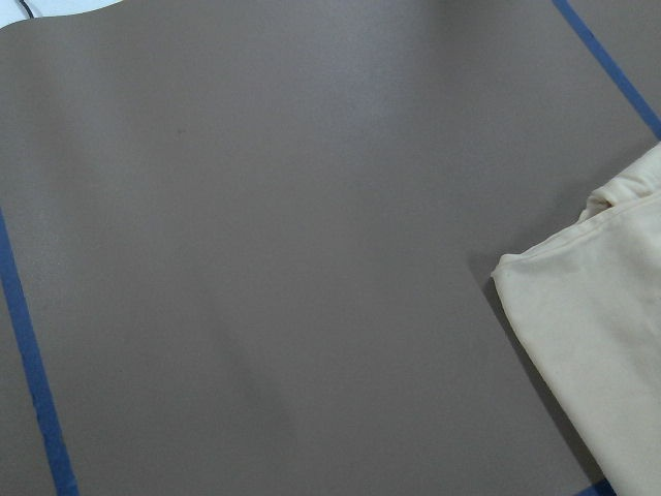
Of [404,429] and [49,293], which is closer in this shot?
[404,429]

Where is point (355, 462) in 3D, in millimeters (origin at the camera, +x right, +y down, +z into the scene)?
(13, 108, 245)

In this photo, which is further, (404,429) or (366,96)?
(366,96)

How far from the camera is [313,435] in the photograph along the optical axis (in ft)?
0.819

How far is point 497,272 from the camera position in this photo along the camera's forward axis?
10.77 inches

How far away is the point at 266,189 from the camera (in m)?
0.293

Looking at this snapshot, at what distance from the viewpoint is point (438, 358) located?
26.1 centimetres

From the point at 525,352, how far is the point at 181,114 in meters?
0.253

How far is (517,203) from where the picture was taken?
0.953ft

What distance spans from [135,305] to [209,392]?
0.065 metres

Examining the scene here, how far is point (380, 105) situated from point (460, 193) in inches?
3.06

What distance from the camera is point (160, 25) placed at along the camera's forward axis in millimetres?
331

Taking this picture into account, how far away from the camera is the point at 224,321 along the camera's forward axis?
26.8 centimetres

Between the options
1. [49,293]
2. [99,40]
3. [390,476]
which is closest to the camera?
[390,476]

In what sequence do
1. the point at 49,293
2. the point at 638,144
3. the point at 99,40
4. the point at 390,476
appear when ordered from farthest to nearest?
1. the point at 99,40
2. the point at 638,144
3. the point at 49,293
4. the point at 390,476

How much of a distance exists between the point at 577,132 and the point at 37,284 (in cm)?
34.0

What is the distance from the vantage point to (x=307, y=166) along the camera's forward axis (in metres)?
0.298

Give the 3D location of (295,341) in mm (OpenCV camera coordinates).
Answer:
(-19, 50, 265)

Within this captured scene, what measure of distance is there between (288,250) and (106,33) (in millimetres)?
203

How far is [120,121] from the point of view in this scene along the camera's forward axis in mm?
307

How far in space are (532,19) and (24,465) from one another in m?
0.413

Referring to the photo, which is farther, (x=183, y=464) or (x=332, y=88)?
(x=332, y=88)

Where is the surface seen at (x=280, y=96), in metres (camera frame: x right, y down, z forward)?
(-0.033, -0.101, 0.314)
